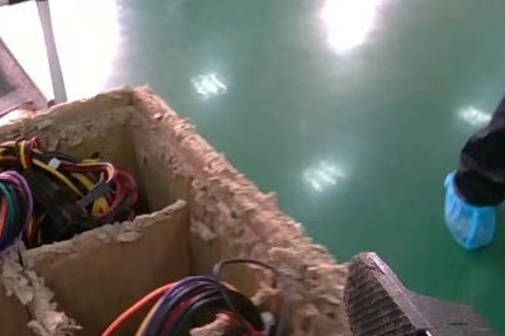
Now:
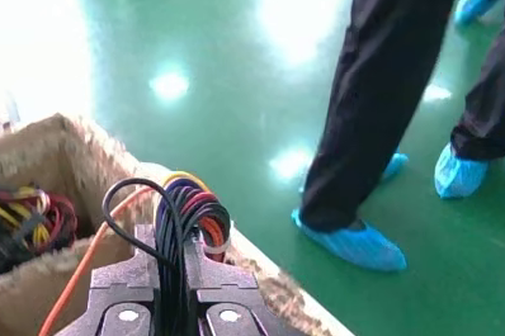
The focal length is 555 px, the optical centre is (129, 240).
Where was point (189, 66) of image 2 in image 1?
[233, 65]
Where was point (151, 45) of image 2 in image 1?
[198, 40]
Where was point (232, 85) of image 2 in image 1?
[276, 88]
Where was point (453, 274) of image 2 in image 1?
[482, 301]
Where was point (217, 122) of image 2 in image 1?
[257, 124]
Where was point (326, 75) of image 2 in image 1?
[373, 87]
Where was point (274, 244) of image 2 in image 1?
hidden
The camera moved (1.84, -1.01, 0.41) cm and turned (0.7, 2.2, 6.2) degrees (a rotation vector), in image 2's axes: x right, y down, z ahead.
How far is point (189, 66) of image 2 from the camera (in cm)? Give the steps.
Same point in image 1: (233, 65)
Lens distortion: small
With the camera's turn undone = (233, 65) rotated by (-0.7, -2.2, -6.2) degrees = (192, 64)
Shift in x = 192 - 189 = 3 px, too small to triangulate
Depth ≈ 221.8 cm
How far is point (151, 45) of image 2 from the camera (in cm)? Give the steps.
Same point in image 1: (198, 40)
Lens distortion: small
With the camera's turn undone = (198, 40) rotated by (-0.7, -2.2, -6.2) degrees = (155, 43)
Shift in x = 155 - 151 = 4 px, too small to triangulate
Depth ≈ 238.0 cm
